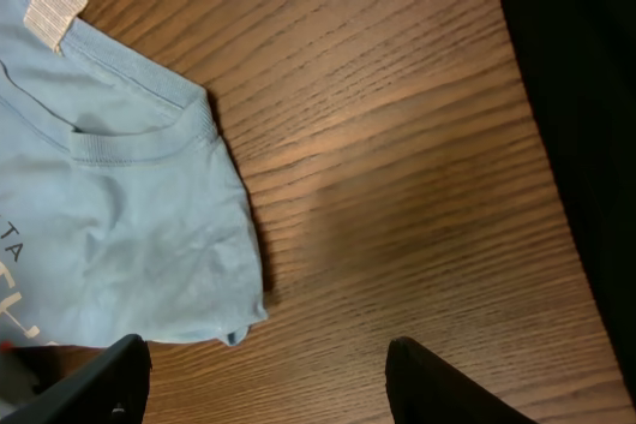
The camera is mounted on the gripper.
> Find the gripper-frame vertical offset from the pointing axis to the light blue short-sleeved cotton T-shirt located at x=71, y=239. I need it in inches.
Down: 2.0 in.
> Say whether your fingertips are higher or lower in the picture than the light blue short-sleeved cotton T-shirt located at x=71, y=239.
Lower.
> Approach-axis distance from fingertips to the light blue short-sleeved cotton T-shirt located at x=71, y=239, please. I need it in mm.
Approximately 154 mm.
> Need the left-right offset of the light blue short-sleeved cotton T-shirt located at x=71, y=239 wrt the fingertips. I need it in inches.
Left: 5.1 in.
